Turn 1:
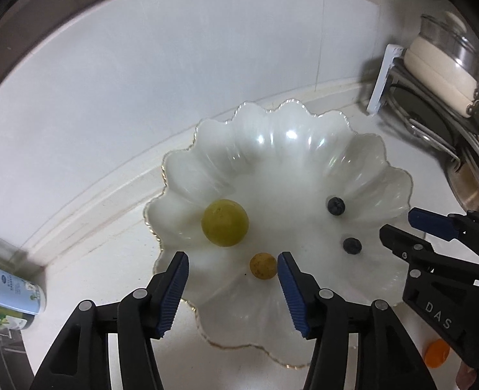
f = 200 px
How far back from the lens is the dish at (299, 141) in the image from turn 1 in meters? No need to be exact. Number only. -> 0.25
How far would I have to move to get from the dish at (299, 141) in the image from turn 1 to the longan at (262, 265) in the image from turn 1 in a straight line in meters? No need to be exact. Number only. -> 0.16
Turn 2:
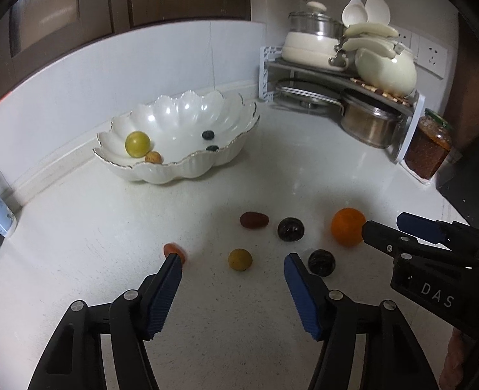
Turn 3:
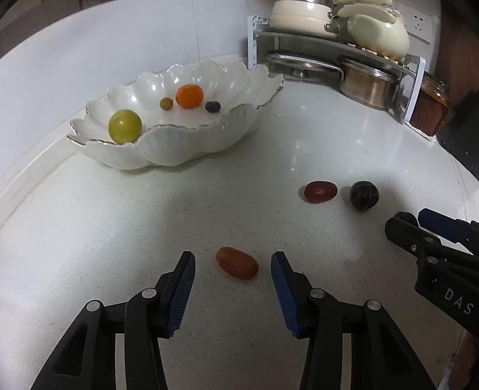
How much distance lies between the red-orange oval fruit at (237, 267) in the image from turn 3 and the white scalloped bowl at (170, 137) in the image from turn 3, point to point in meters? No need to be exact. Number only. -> 0.10
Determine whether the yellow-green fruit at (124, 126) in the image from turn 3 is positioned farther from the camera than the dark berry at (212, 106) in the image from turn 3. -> No
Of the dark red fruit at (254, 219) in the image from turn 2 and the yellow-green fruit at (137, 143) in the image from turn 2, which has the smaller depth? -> dark red fruit
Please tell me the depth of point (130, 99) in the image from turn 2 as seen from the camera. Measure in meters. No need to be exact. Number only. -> 0.35
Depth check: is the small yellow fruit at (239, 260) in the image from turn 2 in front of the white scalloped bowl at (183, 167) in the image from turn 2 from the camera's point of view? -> Yes
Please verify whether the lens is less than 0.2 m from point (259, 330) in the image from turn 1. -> Yes
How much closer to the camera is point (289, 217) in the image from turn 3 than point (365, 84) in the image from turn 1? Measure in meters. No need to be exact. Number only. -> 0.17
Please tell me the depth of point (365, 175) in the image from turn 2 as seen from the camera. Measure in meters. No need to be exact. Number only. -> 0.30
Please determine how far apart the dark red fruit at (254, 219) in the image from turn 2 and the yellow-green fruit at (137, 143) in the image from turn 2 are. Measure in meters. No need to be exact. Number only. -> 0.23
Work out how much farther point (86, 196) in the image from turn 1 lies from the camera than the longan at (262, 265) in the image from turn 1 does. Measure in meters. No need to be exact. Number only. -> 0.03
